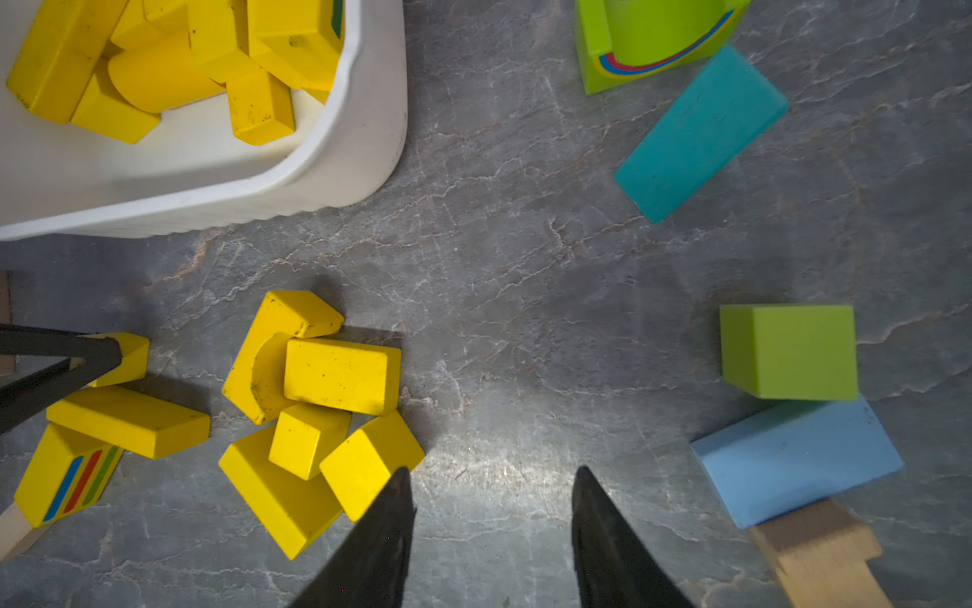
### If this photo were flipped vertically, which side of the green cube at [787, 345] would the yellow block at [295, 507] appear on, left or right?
left

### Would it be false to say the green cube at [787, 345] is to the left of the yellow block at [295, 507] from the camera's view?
yes

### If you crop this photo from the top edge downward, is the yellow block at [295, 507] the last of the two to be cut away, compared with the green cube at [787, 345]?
yes

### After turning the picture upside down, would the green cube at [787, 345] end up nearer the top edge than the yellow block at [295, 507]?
no

